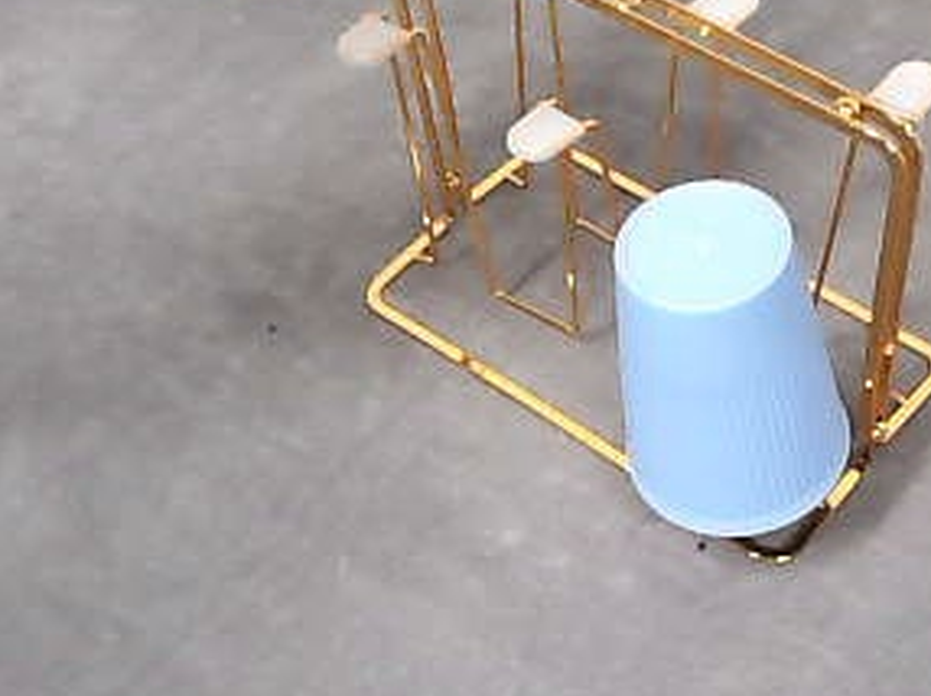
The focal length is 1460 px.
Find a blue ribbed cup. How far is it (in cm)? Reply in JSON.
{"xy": [734, 421], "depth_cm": 46.5}
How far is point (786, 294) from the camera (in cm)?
44.7
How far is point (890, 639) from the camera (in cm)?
53.7
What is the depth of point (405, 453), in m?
0.59
